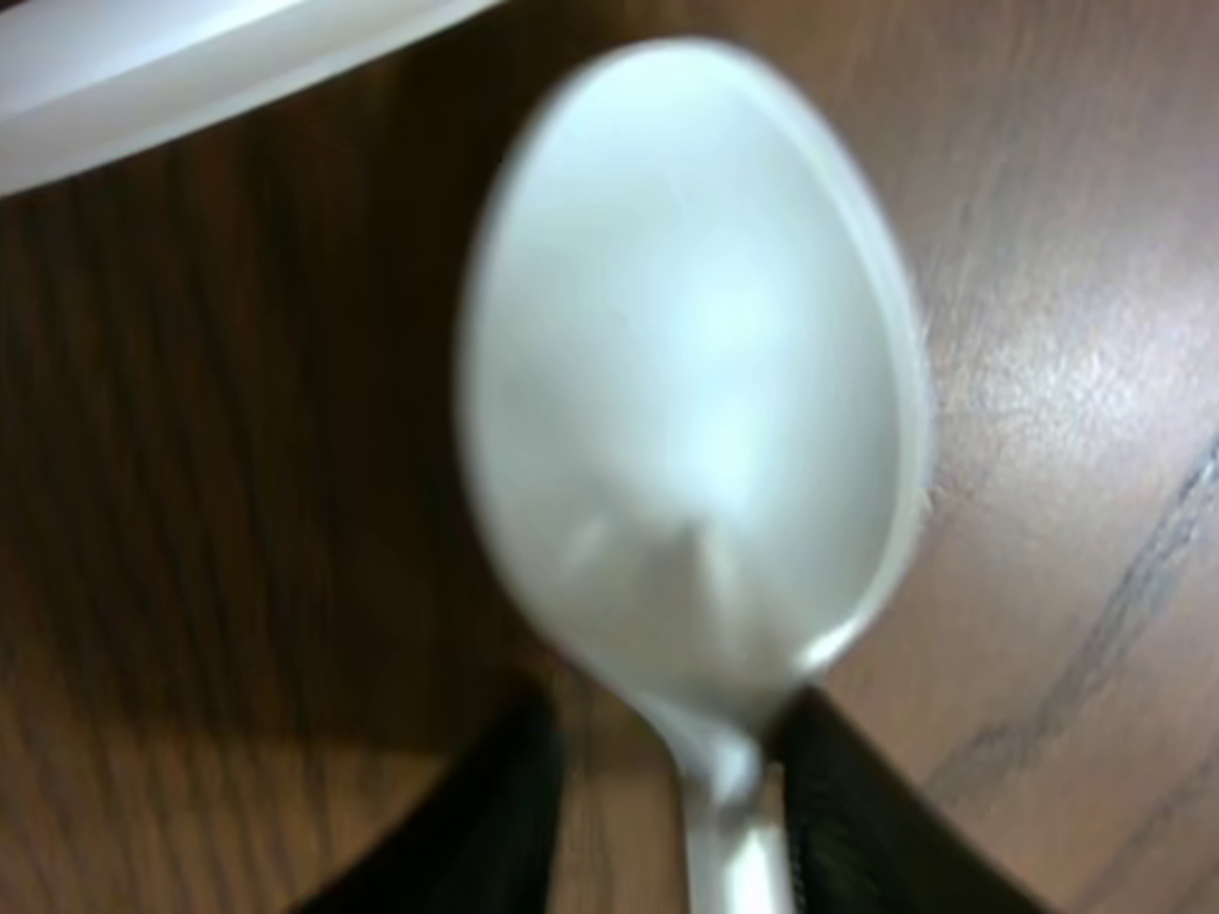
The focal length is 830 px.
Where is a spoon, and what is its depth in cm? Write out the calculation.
Position in the image: (697, 422)
Endpoints: (466, 477), (925, 477)
Size in pixels = 925 - 466 = 459 px
Actual size ~ 4.4 cm
Distance = focal length * actual size / size in pixels = 830 * 4.4 / 459 = 8.0 cm
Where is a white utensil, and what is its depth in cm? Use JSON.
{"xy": [74, 79], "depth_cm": 6.2}
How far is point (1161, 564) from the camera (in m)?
0.088
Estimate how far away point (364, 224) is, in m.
0.070
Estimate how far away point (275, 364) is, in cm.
7.5
